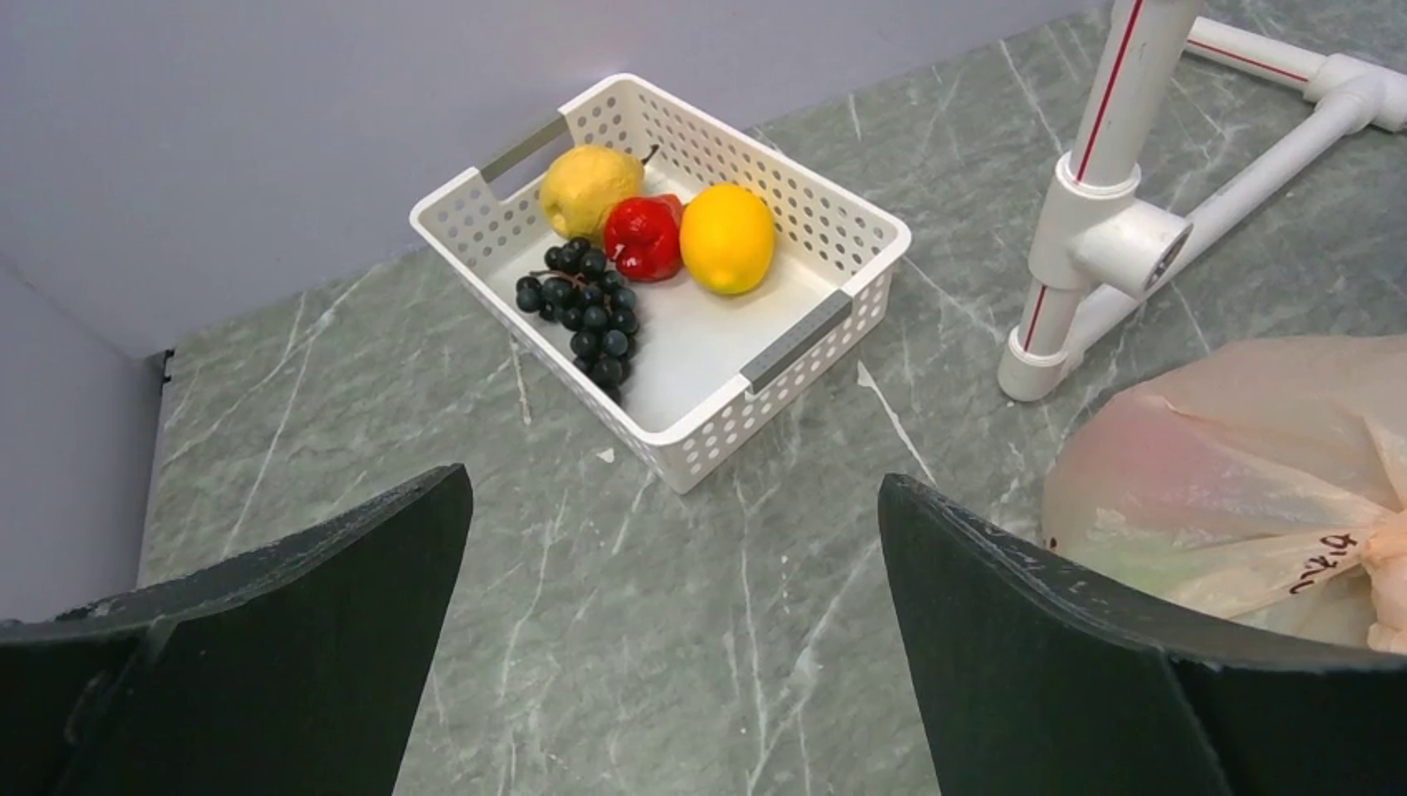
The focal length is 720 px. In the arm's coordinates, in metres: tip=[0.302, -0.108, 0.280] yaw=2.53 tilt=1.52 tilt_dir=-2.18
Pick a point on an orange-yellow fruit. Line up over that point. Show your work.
Orange-yellow fruit: at (729, 237)
Going straight down, the gripper lands at: (769, 742)
Gap right in the image ≈ -0.007 m
Gap up in the image ≈ 0.306 m
Image right, in the arm's axes = (cos(yaw), sin(yaw)) = (cos(2.53), sin(2.53)) = (-0.819, 0.574)
Image up, in the arm's axes = (-sin(yaw), cos(yaw)) = (-0.574, -0.819)
Move = gap right × image right + gap up × image up = -0.007 × (-0.819, 0.574) + 0.306 × (-0.574, -0.819) = (-0.170, -0.255) m
Goal = tip + move = (0.302, -0.108) + (-0.170, -0.255) = (0.132, -0.363) m
Distance to move = √((-0.170)² + (-0.255)²) = 0.306 m
Lined up before the move (within 0.02 m)? 0.306 ≥ 0.02, so no
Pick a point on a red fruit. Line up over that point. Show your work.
Red fruit: at (644, 237)
Going straight down, the gripper lands at: (769, 742)
Gap right in the image ≈ -0.068 m
Gap up in the image ≈ 0.321 m
Image right, in the arm's axes = (cos(yaw), sin(yaw)) = (cos(2.53), sin(2.53)) = (-0.819, 0.574)
Image up, in the arm's axes = (-sin(yaw), cos(yaw)) = (-0.574, -0.819)
Move = gap right × image right + gap up × image up = -0.068 × (-0.819, 0.574) + 0.321 × (-0.574, -0.819) = (-0.129, -0.302) m
Goal = tip + move = (0.302, -0.108) + (-0.129, -0.302) = (0.173, -0.410) m
Distance to move = √((-0.129)² + (-0.302)²) = 0.328 m
Lined up before the move (within 0.02 m)? 0.328 ≥ 0.02, so no
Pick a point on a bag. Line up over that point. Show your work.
Bag: at (1230, 481)
Going straight down, the gripper lands at: (769, 742)
Gap right in the image ≈ 0.205 m
Gap up in the image ≈ 0.075 m
Image right, in the arm's axes = (cos(yaw), sin(yaw)) = (cos(2.53), sin(2.53)) = (-0.819, 0.574)
Image up, in the arm's axes = (-sin(yaw), cos(yaw)) = (-0.574, -0.819)
Move = gap right × image right + gap up × image up = 0.205 × (-0.819, 0.574) + 0.075 × (-0.574, -0.819) = (-0.211, 0.056) m
Goal = tip + move = (0.302, -0.108) + (-0.211, 0.056) = (0.091, -0.052) m
Distance to move = √((-0.211)² + 0.056²) = 0.218 m
Lined up before the move (within 0.02 m)? 0.218 ≥ 0.02, so no
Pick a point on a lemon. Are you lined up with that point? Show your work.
Lemon: at (586, 186)
Going straight down, the gripper lands at: (769, 742)
Gap right in the image ≈ -0.111 m
Gap up in the image ≈ 0.367 m
Image right, in the arm's axes = (cos(yaw), sin(yaw)) = (cos(2.53), sin(2.53)) = (-0.819, 0.574)
Image up, in the arm's axes = (-sin(yaw), cos(yaw)) = (-0.574, -0.819)
Move = gap right × image right + gap up × image up = -0.111 × (-0.819, 0.574) + 0.367 × (-0.574, -0.819) = (-0.120, -0.364) m
Goal = tip + move = (0.302, -0.108) + (-0.120, -0.364) = (0.182, -0.472) m
Distance to move = √((-0.120)² + (-0.364)²) = 0.383 m
Lined up (within 0.02 m)? 0.383 ≥ 0.02, so no
